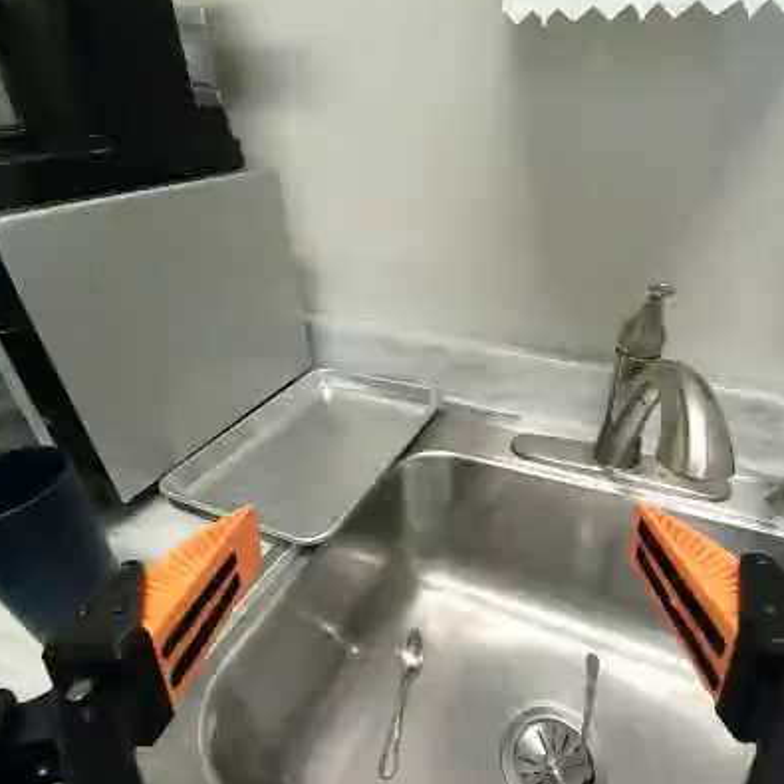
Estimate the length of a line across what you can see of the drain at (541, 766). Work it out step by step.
Actual span ≈ 9.9 cm
Edges: (505, 774), (593, 756)
Span in pixels = sqrt((593 - 505)^2 + (774 - 756)^2) = 90 px
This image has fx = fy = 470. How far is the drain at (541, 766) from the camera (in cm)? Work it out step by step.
Distance = focal length * actual span / span in pixels = 470 * 9.9 / 90 = 51.7 cm
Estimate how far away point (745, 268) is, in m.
0.535
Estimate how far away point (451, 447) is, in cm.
63.9
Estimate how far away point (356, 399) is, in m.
0.743
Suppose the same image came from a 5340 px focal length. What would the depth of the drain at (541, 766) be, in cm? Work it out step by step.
Distance = focal length * actual span / span in pixels = 5340 * 9.9 / 90 = 587.4 cm
